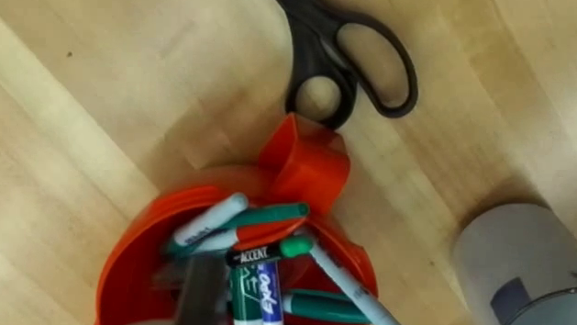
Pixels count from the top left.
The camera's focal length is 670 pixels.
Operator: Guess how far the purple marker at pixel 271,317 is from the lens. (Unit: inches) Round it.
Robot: I'd say 14 inches.
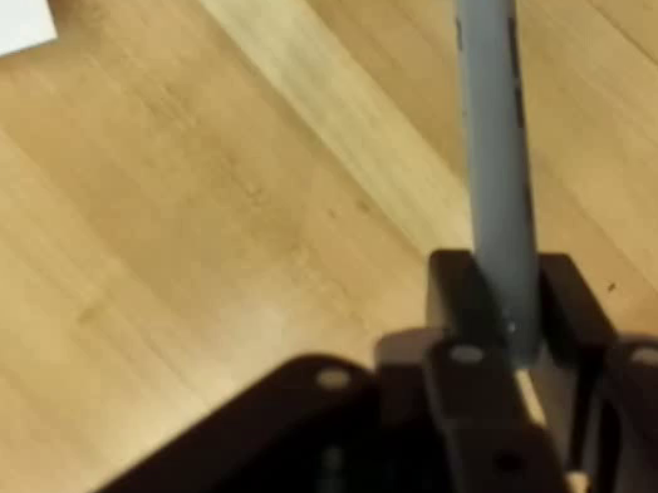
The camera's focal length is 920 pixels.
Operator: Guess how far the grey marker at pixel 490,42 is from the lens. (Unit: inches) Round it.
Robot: I'd say 6 inches.
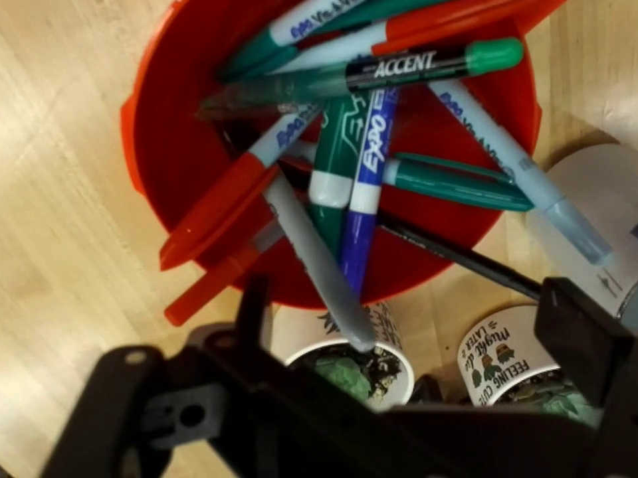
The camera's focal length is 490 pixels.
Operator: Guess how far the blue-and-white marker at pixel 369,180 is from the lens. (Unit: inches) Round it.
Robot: I'd say 8 inches.
